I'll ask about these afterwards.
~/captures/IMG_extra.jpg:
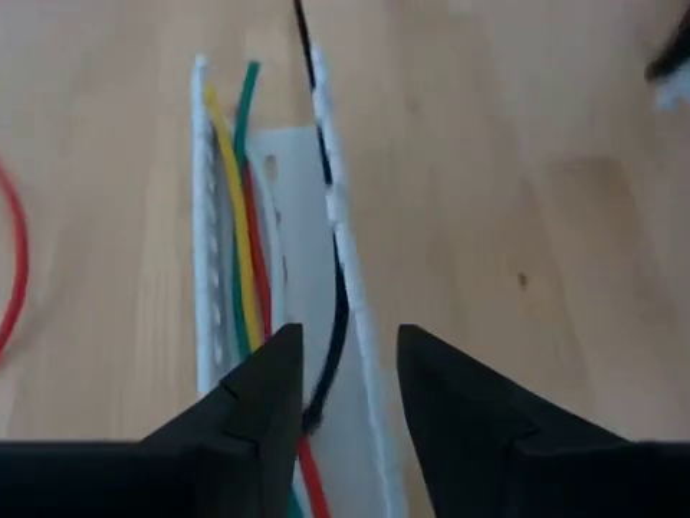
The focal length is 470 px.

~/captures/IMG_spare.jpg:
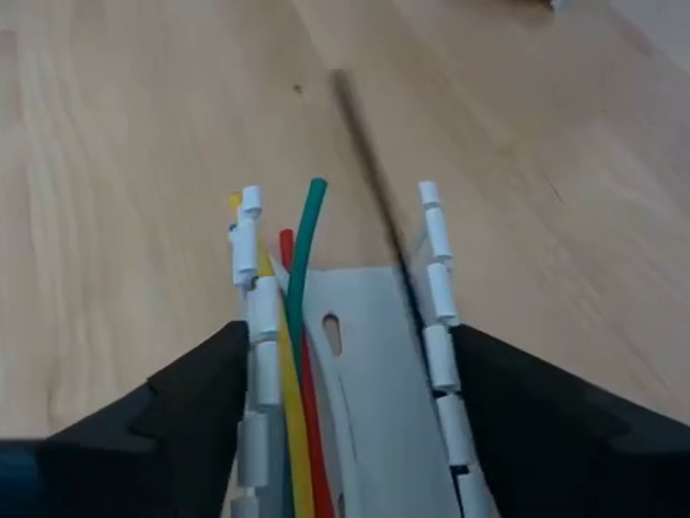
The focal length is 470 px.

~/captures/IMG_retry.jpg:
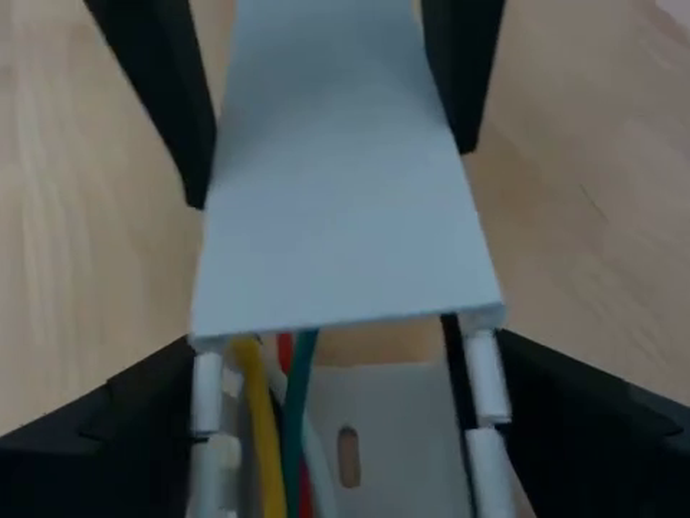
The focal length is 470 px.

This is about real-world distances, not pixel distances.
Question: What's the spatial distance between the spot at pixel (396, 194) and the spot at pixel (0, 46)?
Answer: 243 millimetres

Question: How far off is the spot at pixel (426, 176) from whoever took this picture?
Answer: 83 millimetres

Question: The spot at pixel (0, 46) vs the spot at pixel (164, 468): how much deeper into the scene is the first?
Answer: 146 millimetres

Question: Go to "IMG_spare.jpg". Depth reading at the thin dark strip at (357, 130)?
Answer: 181 millimetres

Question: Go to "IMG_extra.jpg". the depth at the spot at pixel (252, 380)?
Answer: 74 millimetres

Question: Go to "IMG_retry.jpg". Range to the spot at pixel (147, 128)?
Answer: 182 millimetres

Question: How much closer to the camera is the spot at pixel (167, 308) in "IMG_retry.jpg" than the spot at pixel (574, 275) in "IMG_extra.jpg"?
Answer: 53 millimetres

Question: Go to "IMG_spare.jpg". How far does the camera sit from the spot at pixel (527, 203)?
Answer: 163 millimetres

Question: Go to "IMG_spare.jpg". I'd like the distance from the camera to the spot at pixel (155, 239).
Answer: 160 millimetres

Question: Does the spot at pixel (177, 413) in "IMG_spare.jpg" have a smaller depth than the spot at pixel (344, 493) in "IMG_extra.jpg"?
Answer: yes

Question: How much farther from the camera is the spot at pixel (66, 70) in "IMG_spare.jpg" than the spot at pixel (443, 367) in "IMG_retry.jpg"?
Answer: 75 millimetres

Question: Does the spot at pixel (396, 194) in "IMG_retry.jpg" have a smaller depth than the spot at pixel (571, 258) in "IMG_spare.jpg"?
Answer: yes

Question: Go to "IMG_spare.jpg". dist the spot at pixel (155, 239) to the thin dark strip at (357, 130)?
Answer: 86 millimetres

